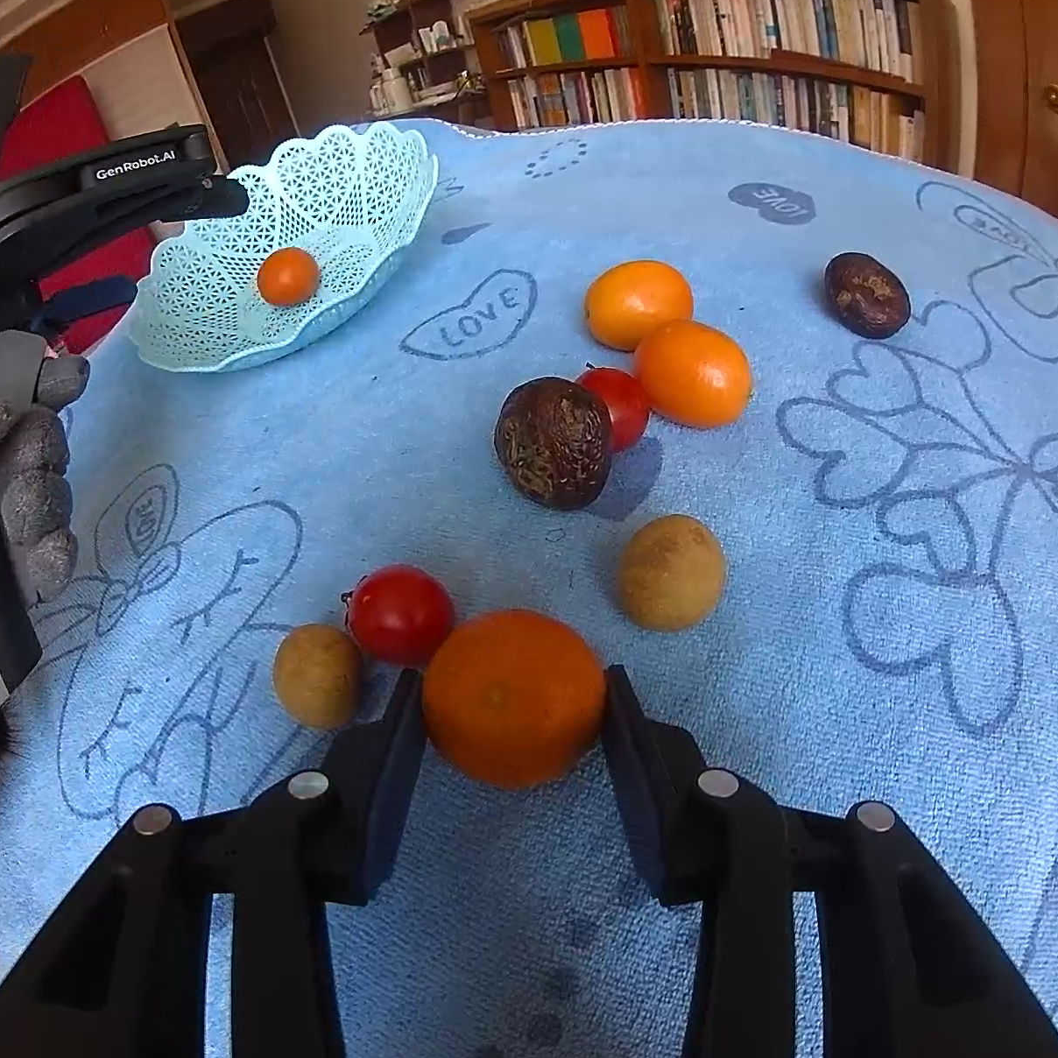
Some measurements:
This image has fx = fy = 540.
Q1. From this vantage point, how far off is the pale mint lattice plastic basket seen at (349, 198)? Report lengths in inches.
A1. It's roughly 13.1 inches from the lens.

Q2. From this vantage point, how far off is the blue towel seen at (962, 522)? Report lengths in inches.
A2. It's roughly 4.9 inches from the lens.

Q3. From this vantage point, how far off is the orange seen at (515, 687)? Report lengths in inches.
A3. It's roughly 3.9 inches from the lens.

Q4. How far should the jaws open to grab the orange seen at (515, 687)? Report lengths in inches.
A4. 1.4 inches

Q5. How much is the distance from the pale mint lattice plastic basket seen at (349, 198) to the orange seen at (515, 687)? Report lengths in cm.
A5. roughly 39.0 centimetres

